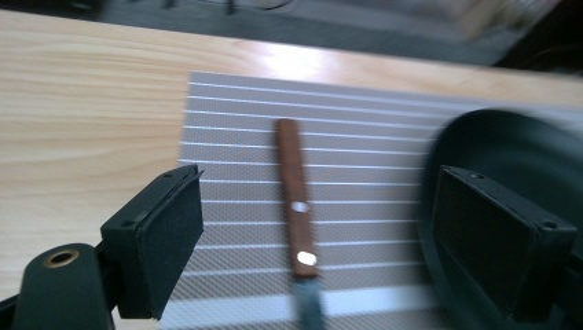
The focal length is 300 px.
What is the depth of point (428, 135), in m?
0.231
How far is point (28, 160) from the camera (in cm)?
15.9
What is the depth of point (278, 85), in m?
0.226
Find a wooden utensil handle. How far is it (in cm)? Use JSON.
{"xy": [303, 250], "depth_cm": 15.6}
